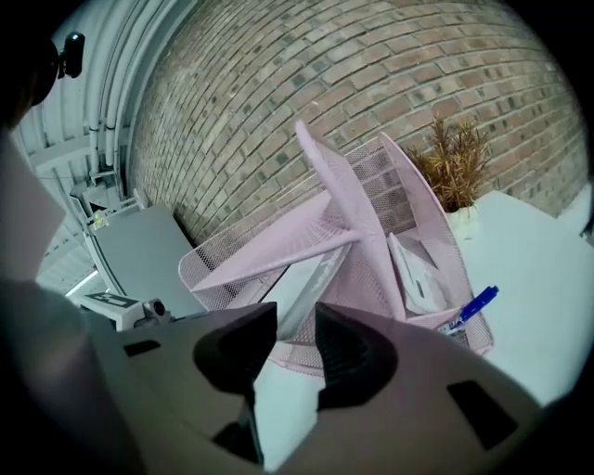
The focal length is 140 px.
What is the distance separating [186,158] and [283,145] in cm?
57.1

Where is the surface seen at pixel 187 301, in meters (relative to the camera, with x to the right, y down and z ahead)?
(-0.610, 0.378, 0.630)

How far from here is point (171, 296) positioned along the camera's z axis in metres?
0.57

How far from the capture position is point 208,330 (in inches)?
1.90

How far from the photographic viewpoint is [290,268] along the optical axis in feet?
0.83

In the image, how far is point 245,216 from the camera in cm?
59.6

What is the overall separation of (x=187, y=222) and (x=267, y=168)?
0.72 m

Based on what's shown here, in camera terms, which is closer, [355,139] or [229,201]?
[355,139]

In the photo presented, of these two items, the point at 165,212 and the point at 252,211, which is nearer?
the point at 252,211

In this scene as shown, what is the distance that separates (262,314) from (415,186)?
0.28m

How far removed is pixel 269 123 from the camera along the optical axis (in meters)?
0.39

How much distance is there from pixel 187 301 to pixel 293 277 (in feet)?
2.62

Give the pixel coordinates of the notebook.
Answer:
[310, 277]

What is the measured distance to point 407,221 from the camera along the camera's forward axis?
1.215ft

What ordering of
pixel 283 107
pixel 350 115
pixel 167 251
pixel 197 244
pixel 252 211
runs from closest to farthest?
pixel 350 115 → pixel 283 107 → pixel 252 211 → pixel 167 251 → pixel 197 244

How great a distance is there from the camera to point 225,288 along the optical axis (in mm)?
191

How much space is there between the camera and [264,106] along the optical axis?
36.4 centimetres

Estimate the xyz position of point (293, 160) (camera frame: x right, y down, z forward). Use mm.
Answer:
(-5, -241, 423)
